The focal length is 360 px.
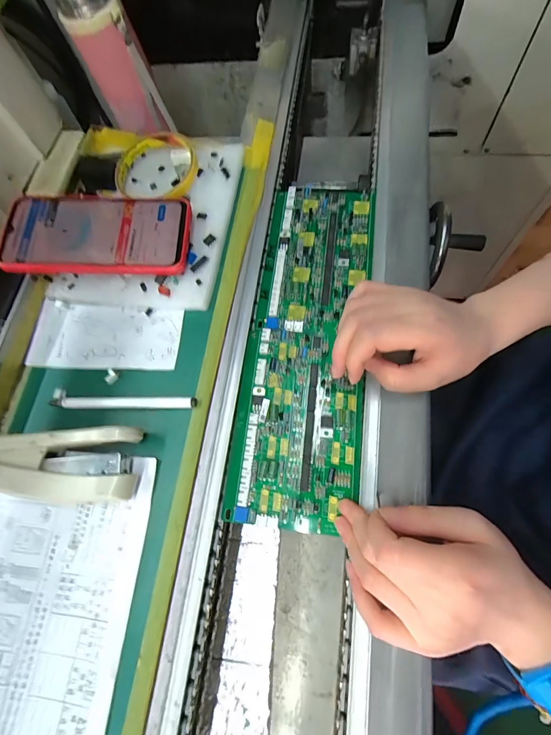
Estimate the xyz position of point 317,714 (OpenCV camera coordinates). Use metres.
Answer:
(0.035, 0.290, 0.304)

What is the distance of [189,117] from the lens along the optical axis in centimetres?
64.6

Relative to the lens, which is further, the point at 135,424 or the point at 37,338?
the point at 37,338

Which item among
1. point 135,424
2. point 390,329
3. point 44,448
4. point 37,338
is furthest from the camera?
point 37,338

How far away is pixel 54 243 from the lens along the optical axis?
318mm

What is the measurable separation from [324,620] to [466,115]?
0.72 m

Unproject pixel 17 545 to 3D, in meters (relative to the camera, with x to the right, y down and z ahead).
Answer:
(-0.191, 0.131, 0.269)

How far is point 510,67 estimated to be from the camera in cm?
52.4

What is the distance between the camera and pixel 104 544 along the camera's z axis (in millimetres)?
261

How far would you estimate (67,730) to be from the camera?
0.22 m

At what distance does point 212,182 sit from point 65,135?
0.950 ft

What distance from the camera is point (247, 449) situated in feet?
0.91

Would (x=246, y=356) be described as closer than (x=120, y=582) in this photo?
No

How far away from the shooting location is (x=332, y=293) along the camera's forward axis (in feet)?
1.06

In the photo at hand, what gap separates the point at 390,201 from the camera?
1.122 feet

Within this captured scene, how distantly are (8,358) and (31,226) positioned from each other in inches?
4.65

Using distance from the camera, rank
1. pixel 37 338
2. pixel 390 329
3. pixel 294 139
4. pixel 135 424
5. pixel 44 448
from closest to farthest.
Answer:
pixel 390 329, pixel 44 448, pixel 135 424, pixel 37 338, pixel 294 139

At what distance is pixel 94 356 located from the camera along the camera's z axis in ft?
1.05

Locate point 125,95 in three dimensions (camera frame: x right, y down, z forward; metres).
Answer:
(-0.174, -0.316, 0.425)

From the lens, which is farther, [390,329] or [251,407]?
[251,407]

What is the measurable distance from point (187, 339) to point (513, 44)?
61.6 cm

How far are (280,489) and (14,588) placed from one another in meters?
0.20

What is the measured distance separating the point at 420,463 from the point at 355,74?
0.51 m
